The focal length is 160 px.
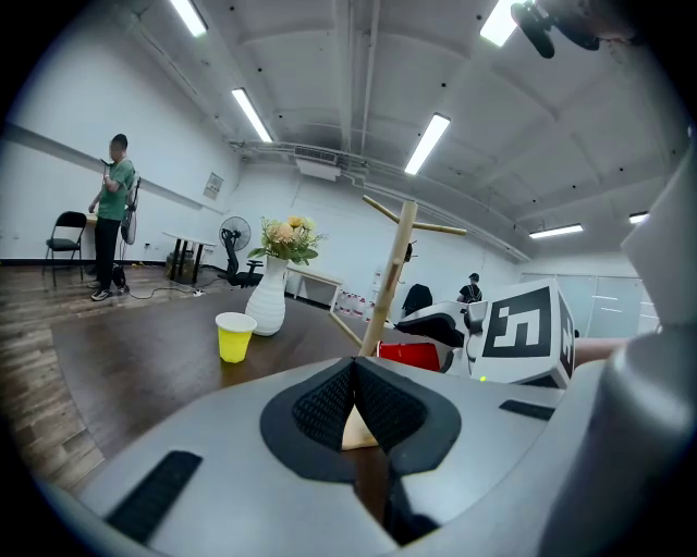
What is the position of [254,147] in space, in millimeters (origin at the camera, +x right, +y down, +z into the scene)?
(-2065, -2802, 2736)

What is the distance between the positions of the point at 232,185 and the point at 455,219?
5240 mm

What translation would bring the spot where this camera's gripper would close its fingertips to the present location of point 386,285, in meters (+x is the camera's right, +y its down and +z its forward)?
(0.040, -0.041, 0.101)

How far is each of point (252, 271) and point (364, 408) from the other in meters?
2.54

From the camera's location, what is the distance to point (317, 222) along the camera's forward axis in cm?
346.4

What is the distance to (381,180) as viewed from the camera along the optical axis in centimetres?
326.3

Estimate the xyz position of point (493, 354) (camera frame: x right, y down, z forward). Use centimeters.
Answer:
(10.3, 5.6, 8.9)

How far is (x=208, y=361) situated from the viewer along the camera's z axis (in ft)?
0.70

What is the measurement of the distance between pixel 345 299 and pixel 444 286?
227.8 centimetres

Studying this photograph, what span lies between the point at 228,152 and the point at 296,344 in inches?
180.73

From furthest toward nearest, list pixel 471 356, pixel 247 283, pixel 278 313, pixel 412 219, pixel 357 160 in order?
pixel 357 160 → pixel 247 283 → pixel 278 313 → pixel 412 219 → pixel 471 356

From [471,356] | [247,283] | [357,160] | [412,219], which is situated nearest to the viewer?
[471,356]

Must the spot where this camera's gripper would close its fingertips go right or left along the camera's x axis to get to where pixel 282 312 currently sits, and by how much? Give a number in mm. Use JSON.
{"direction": "left", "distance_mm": 178}

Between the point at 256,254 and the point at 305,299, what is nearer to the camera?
the point at 256,254

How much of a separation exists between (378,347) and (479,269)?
457.1 centimetres

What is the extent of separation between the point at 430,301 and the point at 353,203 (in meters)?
2.69

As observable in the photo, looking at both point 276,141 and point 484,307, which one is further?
point 276,141

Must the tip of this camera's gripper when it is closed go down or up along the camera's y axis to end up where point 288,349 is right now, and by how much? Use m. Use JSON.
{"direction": "down", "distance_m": 0.121}

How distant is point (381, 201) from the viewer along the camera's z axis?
136.21 inches

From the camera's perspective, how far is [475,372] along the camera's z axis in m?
0.09

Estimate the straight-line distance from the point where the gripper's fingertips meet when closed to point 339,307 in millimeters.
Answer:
3081

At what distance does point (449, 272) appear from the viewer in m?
3.46

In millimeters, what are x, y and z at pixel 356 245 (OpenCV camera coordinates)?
(152, -655, 3457)

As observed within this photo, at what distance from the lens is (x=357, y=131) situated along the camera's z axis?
2.29 m

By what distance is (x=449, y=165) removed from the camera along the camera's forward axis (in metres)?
2.67

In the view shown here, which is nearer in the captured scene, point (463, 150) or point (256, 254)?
point (256, 254)

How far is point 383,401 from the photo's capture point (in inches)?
3.06
